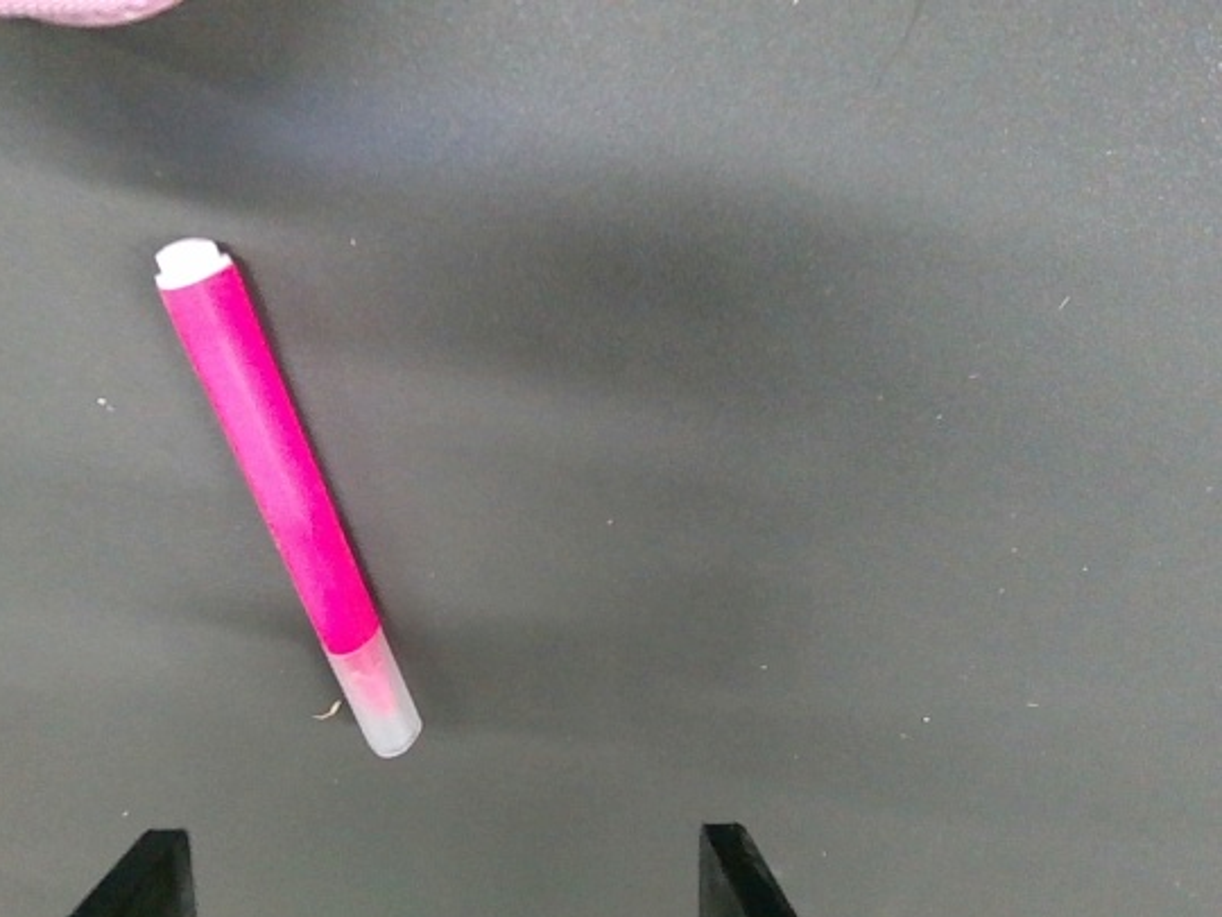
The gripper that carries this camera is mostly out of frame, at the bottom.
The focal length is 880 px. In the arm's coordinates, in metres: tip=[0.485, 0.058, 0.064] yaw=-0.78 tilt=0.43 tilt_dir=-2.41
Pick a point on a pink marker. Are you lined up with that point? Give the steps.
Pink marker: at (288, 501)
Going straight down, the gripper lands at: (470, 650)
Error right in the image ≈ -0.036 m
Error up in the image ≈ 0.051 m
Image right, in the arm's axes = (cos(yaw), sin(yaw)) = (cos(-0.78), sin(-0.78)) = (0.711, -0.703)
Image up, in the arm's axes = (-sin(yaw), cos(yaw)) = (0.703, 0.711)
Move = error right × image right + error up × image up = -0.036 × (0.711, -0.703) + 0.051 × (0.703, 0.711) = (0.010, 0.062) m
Target = tip + move = (0.485, 0.058) + (0.010, 0.062) = (0.495, 0.120) m
Distance to move = √(0.010² + 0.062²) = 0.063 m
Lined up (within 0.02 m)? 0.063 ≥ 0.02, so no
